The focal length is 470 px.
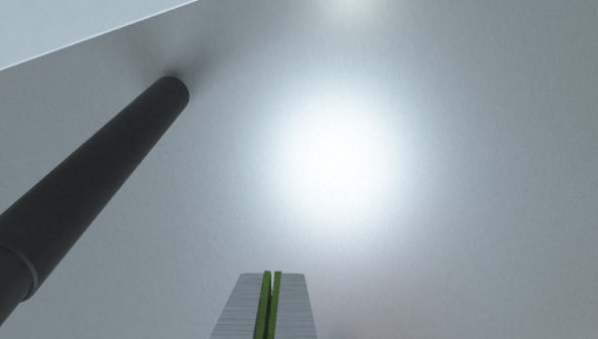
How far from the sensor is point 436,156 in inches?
44.17

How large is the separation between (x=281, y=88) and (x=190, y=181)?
0.344 meters

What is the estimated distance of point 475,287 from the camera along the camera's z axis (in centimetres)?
129.5

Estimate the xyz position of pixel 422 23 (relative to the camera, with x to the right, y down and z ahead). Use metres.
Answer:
(0.264, -0.312, 0.981)

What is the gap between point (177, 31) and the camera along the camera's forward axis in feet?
3.333

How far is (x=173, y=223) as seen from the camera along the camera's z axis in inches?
49.21

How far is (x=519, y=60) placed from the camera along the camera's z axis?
1.006 metres

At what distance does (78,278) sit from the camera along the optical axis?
1.356m

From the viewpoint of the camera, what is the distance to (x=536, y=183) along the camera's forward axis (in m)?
1.141

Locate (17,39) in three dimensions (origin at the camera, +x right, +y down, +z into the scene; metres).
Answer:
(-0.257, -0.118, 0.418)

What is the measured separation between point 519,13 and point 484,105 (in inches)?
8.16

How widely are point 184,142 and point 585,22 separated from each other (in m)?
0.931

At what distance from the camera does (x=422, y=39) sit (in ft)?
3.270

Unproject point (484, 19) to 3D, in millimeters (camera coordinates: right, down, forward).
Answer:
(393, -317, 971)

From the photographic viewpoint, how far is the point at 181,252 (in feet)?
4.246
